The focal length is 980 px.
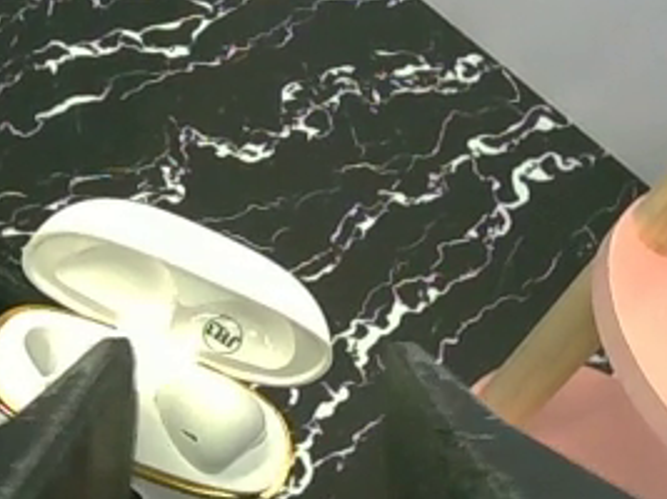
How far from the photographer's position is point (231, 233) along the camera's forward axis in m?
0.624

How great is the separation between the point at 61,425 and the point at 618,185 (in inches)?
28.31

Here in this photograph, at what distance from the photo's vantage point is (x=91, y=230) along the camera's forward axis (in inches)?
5.82

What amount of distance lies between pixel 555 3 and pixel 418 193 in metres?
0.202

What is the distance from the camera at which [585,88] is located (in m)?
0.792

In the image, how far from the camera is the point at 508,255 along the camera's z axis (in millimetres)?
693

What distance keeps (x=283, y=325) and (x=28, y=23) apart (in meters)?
0.589

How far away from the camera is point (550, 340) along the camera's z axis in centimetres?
50.0

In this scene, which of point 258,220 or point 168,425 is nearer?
point 168,425

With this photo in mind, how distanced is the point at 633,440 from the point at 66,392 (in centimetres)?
51.8

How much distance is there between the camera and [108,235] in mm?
149

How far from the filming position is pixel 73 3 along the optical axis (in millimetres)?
713

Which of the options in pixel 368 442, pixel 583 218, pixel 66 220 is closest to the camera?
pixel 66 220

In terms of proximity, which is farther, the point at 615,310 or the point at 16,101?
the point at 16,101

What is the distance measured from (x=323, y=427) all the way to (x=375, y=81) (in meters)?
0.313

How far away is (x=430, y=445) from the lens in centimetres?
10.7

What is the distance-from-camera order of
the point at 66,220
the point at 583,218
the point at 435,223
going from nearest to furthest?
the point at 66,220
the point at 435,223
the point at 583,218

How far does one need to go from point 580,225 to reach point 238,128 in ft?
0.861

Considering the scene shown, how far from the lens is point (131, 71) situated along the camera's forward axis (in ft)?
2.258

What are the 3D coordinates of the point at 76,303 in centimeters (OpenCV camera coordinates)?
(-4.1, 0.9, 15.3)

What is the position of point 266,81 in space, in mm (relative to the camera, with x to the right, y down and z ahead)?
(-51, -125, 725)

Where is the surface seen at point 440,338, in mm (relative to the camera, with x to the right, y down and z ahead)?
(67, 56, 628)
